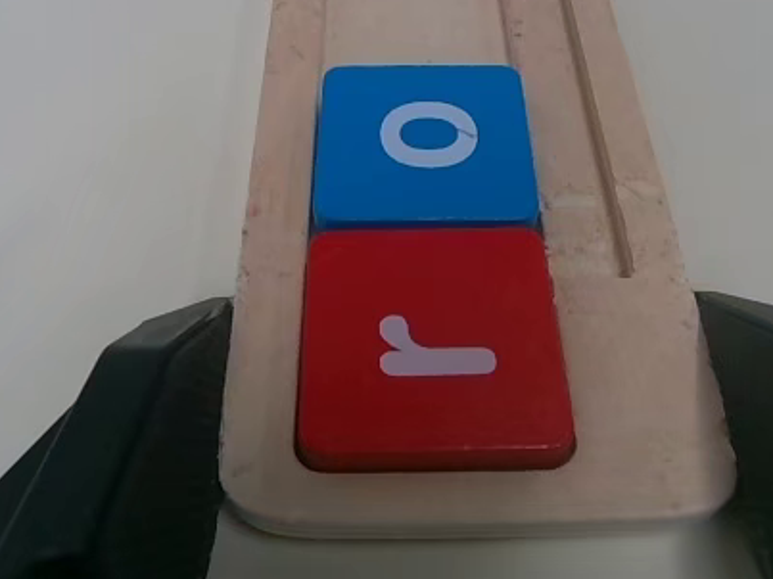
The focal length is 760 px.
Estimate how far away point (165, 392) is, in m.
0.073
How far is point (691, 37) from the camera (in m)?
0.131
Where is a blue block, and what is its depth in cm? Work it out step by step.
Pixel: (422, 142)
Edge pixels: (318, 148), (530, 144)
Size in the image = sqrt((530 - 318)**2 + (148 - 144)**2) = 212 px
Actual size ~ 3.1 cm
Depth = focal length * actual size / size in the image = 760 * 3.1 / 212 = 11.1 cm
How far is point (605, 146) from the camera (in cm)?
11.2
